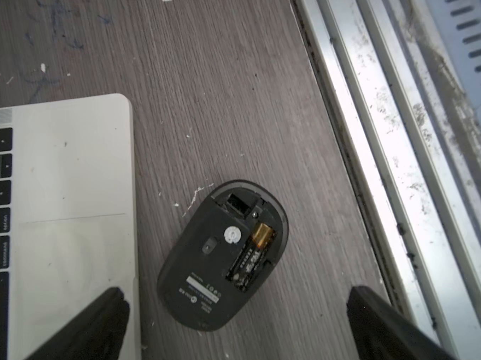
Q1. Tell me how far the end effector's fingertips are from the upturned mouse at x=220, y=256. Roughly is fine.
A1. 5cm

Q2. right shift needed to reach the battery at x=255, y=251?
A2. yes

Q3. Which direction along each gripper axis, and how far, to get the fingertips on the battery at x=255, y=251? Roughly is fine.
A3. right 1cm, down 2cm and forward 5cm

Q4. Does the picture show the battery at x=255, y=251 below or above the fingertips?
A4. above

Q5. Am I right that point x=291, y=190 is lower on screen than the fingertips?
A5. no

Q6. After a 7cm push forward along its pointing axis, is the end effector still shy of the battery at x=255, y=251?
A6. no

